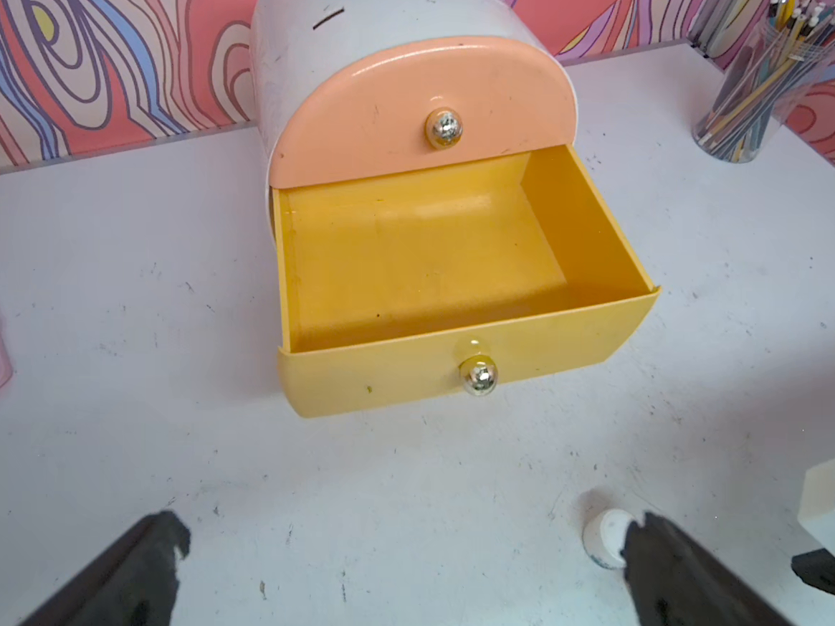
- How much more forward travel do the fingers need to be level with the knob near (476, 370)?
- 164 mm
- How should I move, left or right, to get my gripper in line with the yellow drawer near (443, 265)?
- right
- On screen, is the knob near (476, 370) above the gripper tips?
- yes
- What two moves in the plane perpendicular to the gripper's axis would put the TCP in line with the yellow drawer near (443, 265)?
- 34 mm to the right, 82 mm down
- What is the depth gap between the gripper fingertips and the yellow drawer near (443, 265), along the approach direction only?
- 281 mm
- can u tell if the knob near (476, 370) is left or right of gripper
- right
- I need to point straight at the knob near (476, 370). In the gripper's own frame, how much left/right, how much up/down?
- 45 mm to the right, 88 mm down
